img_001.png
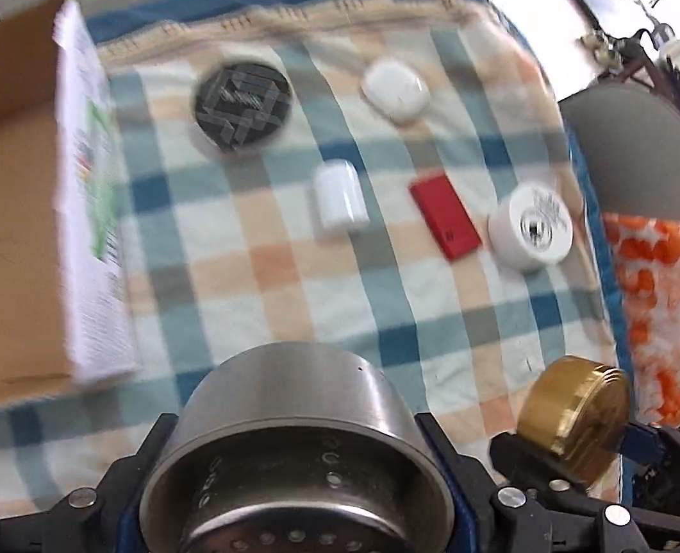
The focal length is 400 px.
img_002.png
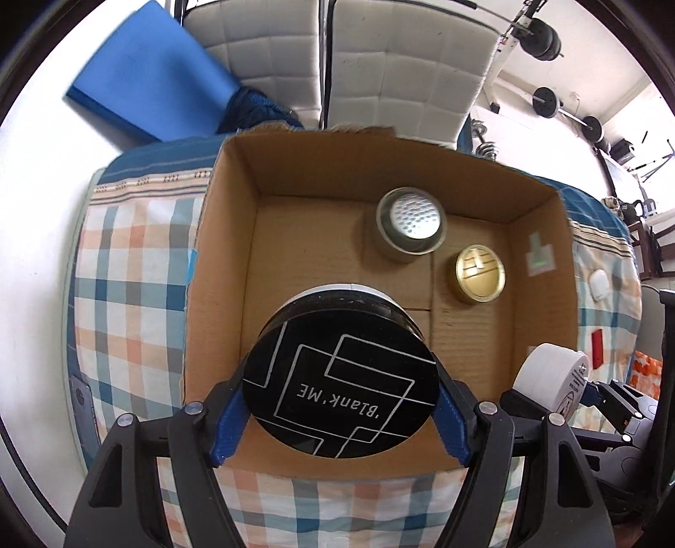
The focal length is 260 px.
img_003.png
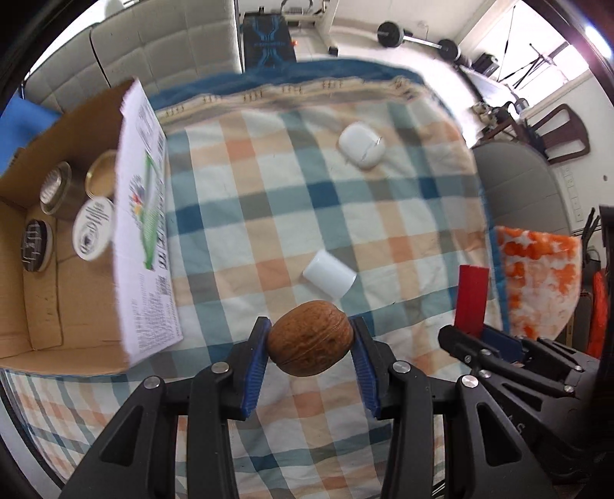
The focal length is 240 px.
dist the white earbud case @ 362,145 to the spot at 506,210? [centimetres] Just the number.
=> 27.6
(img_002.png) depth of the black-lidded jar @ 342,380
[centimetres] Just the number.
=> 8.8
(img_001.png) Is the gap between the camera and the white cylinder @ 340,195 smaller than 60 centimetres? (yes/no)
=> Yes.
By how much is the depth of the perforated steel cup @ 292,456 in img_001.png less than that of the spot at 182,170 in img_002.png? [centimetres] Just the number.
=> 19.9
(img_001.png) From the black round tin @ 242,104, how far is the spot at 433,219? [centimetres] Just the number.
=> 17.1
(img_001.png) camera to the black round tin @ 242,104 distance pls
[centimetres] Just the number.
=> 26.9
